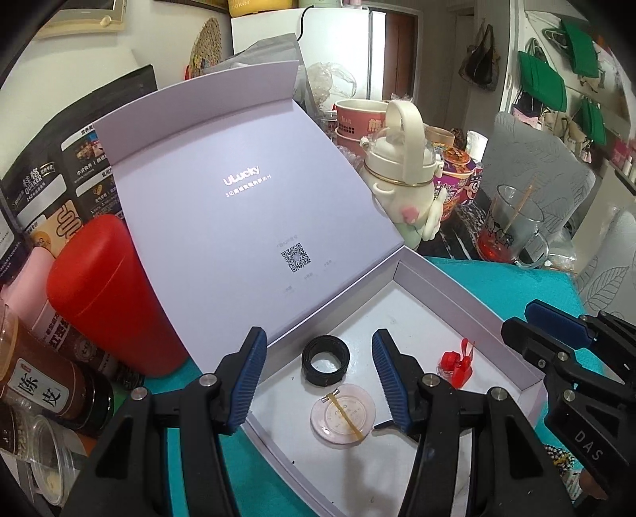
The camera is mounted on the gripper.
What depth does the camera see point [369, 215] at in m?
Roughly 0.232 meters.
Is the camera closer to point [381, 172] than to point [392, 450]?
No.
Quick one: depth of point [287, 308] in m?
It's 0.184 meters away.
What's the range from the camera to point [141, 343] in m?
Roughly 0.164 meters from the viewpoint.
